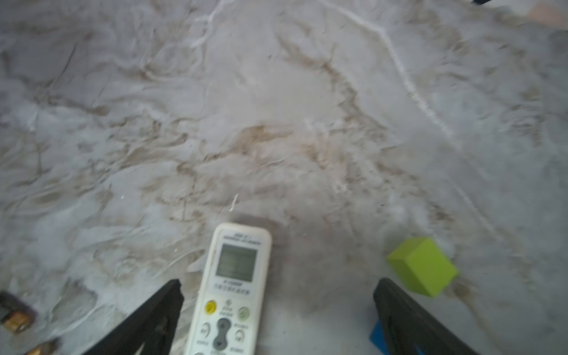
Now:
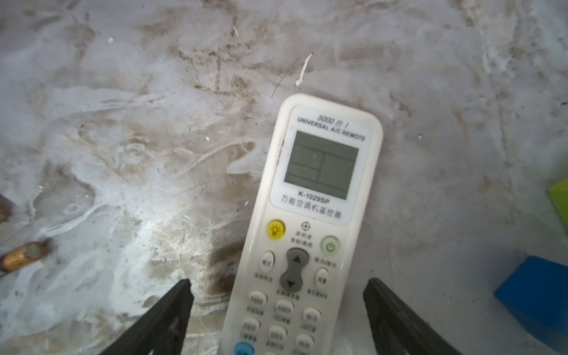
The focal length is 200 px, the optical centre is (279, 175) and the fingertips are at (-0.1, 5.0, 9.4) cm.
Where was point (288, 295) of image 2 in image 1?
[218, 353]
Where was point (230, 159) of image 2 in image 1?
[189, 262]
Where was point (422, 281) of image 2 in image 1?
[319, 334]
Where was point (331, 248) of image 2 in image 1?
[243, 315]
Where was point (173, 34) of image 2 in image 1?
[159, 190]
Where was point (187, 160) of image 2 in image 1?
[162, 266]
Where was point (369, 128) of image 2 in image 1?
[263, 237]
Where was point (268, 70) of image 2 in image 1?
[213, 204]
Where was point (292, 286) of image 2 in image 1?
[220, 345]
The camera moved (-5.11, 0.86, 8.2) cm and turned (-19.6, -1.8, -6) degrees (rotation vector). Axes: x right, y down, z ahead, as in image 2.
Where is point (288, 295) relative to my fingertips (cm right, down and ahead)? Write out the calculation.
In image 1: (218, 353)
Lens distortion: small
With the camera's turn undone = (218, 353) rotated by (19.6, 1.8, 6) degrees = (224, 250)
Shift in x = 224 − 288 = -64 px
Pixels from centre = 224 − 279 = -55 px
Depth = (focal length × move right − pixels from centre × move ahead) ÷ shift = (200 × (-5.11) − (-55) × 8.2) ÷ (-64) = (-1022 − (-451)) ÷ (-64) = -571 ÷ (-64) = 8.9 cm
Right of the camera ≈ 0.4 cm
Down from the camera ≈ 5.0 cm
From the fingertips = (right, down, depth) − fingertips = (0.4, 5.0, 8.9) − (-0.1, 5.0, 9.4) = (0.5, 0.0, -0.5) cm
Is that point where the fingertips would close? yes
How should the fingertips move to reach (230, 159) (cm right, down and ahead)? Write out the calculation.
In image 1: (189, 262)
Lens distortion: small
With the camera's turn undone = (189, 262) rotated by (19.6, 1.8, 6) degrees = (198, 180)
Shift in x = 198 − 230 = -32 px
Pixels from centre = 198 − 279 = -81 px
Depth = (focal length × move right − pixels from centre × move ahead) ÷ shift = (200 × (-5.11) − (-81) × 8.2) ÷ (-32) = (-1022 − (-664.2)) ÷ (-32) = -357.8 ÷ (-32) = 11.2 cm
Right of the camera = (x − centre x) × depth ÷ focal length = (230 − 279) × 11.2 ÷ 200 = -2.7 cm
Down from the camera = (y − centre y) × depth ÷ focal length = (159 − 175) × 11.2 ÷ 200 = -0.9 cm
From the fingertips = (right, down, depth) − fingertips = (-2.7, -0.9, 11.2) − (-0.1, 5.0, 9.4) = (-2.6, -5.9, 1.8) cm
Is that point where the fingertips would close? no
